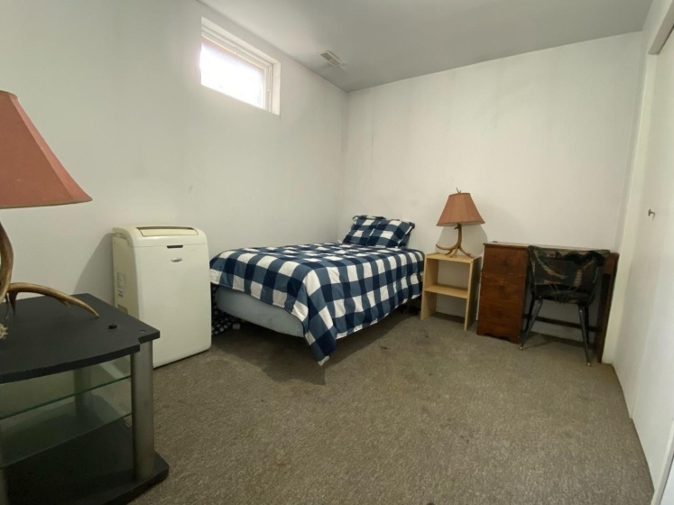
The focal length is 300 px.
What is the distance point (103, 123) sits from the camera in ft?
5.76

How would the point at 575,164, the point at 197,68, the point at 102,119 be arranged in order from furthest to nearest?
1. the point at 575,164
2. the point at 197,68
3. the point at 102,119

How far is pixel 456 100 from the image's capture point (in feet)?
9.98

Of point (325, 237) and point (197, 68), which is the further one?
point (325, 237)

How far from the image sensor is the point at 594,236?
8.38 feet

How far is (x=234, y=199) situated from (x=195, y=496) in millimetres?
2064

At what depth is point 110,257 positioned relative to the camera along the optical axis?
73.5 inches

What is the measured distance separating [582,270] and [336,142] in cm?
269

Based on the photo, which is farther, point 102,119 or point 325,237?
point 325,237

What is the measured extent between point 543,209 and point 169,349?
10.3ft

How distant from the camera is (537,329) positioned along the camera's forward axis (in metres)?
2.79

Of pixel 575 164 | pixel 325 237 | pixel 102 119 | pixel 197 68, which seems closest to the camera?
pixel 102 119

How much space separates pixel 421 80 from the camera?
3.20 meters

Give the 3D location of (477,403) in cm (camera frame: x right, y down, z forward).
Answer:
(75, 81, 165)

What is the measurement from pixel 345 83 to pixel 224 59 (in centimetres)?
144

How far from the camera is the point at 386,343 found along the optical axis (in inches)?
94.2

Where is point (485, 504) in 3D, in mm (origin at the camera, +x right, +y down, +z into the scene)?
(504, 860, 1053)

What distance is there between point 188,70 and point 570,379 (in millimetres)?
3308

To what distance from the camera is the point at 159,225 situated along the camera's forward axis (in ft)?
6.28

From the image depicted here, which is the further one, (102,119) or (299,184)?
(299,184)

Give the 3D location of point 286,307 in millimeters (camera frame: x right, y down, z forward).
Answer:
(-310, 329, 1811)

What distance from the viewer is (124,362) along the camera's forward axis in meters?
1.06

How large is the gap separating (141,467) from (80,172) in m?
1.60
